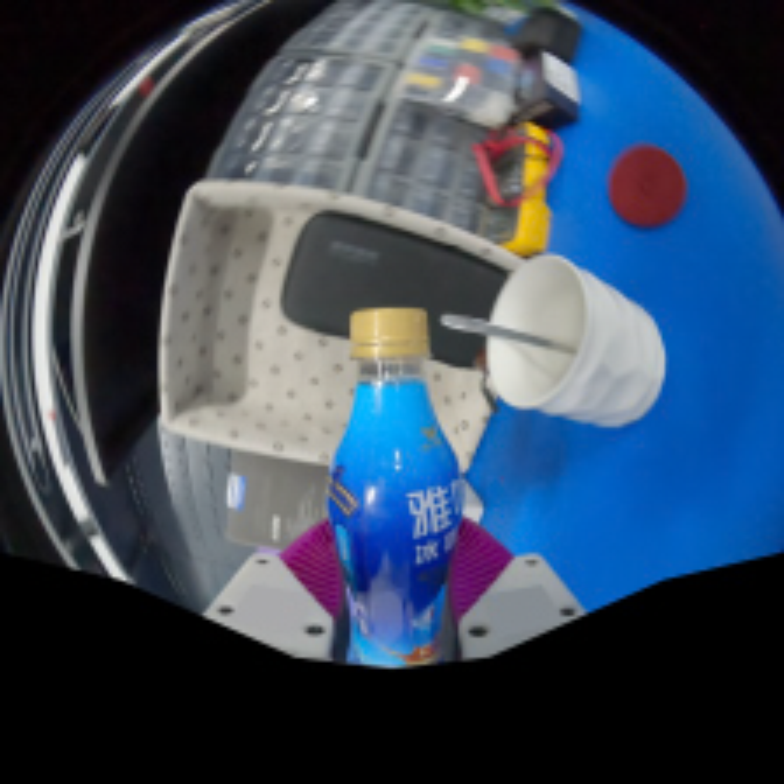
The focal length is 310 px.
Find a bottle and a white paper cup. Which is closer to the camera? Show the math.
Bottle: at (397, 484), depth ≈ 9.2 cm
White paper cup: at (617, 372), depth ≈ 11.6 cm
Compare the depths: 9.2 < 11.6
Closer to the camera: bottle
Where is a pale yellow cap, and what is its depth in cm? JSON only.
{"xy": [386, 334], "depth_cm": 9.8}
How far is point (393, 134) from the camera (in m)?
0.275
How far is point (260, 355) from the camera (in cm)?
32.6
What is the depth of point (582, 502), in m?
0.183
